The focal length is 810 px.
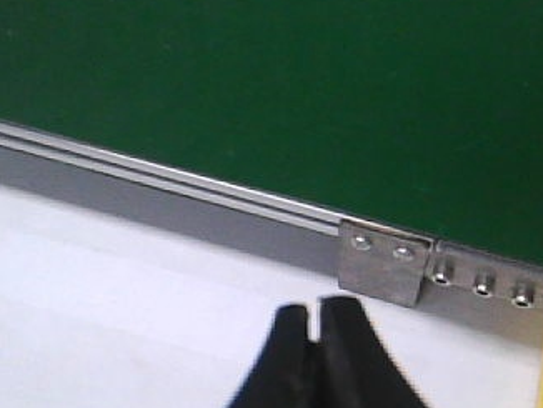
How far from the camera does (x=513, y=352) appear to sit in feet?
1.098

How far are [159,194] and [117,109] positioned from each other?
0.072 m

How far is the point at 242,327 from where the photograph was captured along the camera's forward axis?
352mm

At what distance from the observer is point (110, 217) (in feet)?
1.237

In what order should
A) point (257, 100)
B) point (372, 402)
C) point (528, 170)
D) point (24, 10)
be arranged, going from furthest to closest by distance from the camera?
point (24, 10) > point (257, 100) > point (528, 170) > point (372, 402)

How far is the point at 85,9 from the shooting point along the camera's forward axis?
1.097 ft

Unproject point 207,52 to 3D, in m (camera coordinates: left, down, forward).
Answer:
(0.025, -0.060, 0.321)

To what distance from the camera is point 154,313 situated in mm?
357

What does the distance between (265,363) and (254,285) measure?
0.262 m

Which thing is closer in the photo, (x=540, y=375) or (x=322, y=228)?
(x=322, y=228)

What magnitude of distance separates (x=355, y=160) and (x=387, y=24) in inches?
2.44

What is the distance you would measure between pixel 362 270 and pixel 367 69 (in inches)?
3.12

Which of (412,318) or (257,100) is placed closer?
(257,100)

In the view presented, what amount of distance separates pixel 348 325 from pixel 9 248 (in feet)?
0.975

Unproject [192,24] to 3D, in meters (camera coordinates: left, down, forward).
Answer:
(0.032, -0.073, 0.327)

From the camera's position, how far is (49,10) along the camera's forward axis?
13.21 inches

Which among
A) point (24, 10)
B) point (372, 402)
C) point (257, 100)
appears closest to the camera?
point (372, 402)

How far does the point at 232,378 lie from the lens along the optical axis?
34.3 centimetres

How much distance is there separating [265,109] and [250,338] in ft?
0.332

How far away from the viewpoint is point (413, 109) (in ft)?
0.997

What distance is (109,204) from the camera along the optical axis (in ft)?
1.246

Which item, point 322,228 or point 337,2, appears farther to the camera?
point 337,2

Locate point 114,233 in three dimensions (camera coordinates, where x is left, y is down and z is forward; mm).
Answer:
(70, 13, 374)
